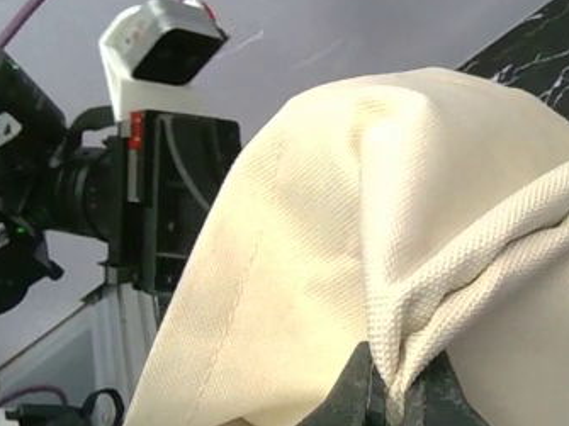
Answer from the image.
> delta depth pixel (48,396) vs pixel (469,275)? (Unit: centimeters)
78.7 centimetres
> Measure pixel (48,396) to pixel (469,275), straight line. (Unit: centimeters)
86.6 centimetres
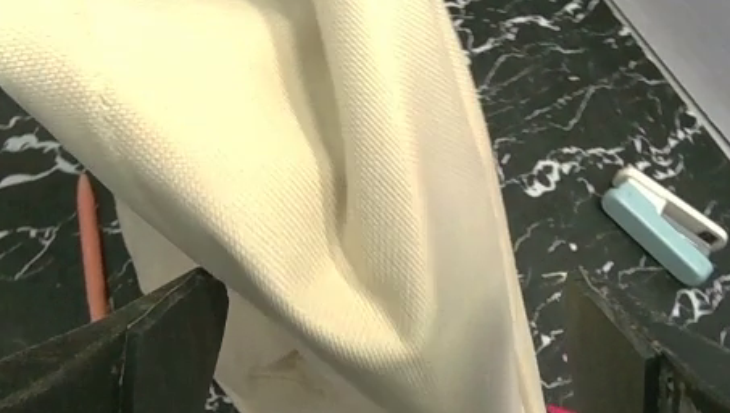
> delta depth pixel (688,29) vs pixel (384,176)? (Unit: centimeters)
51.0 centimetres
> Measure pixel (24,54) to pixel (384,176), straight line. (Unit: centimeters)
6.0 centimetres
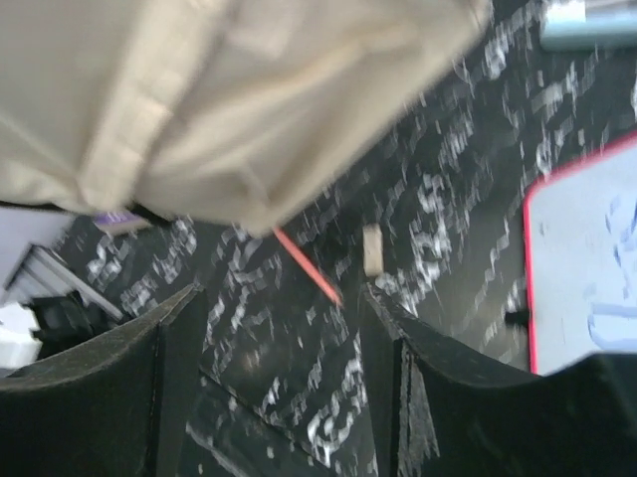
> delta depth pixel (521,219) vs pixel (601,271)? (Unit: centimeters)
11.1 centimetres
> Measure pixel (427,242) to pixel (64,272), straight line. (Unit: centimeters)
60.7 centimetres
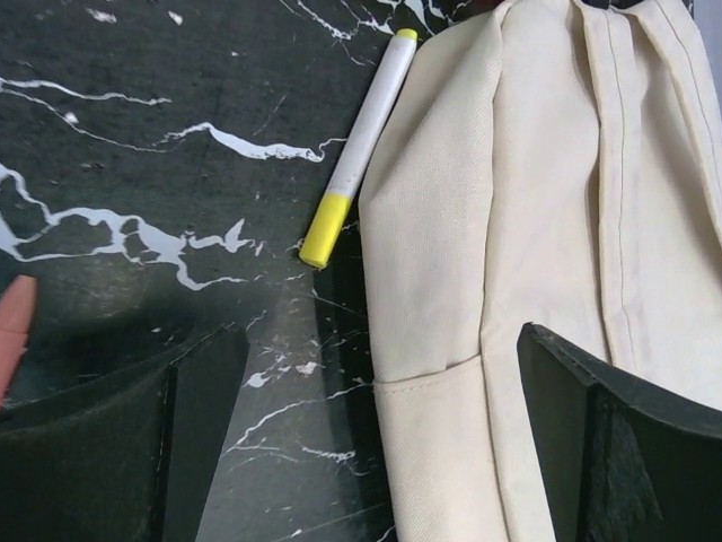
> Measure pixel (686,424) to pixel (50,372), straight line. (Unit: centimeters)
17.6 centimetres
